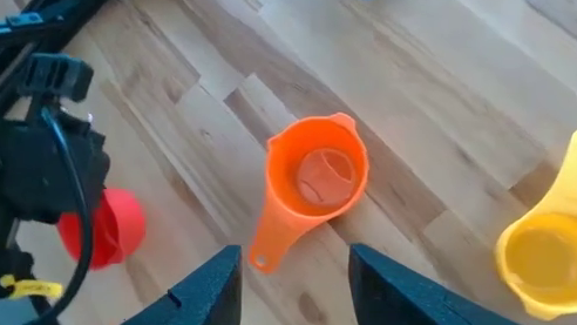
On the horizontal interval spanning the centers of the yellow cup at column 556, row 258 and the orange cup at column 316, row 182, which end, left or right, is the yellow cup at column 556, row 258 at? right
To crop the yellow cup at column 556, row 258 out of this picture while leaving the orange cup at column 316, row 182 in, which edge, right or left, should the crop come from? right
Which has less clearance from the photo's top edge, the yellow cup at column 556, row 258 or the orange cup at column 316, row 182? the orange cup
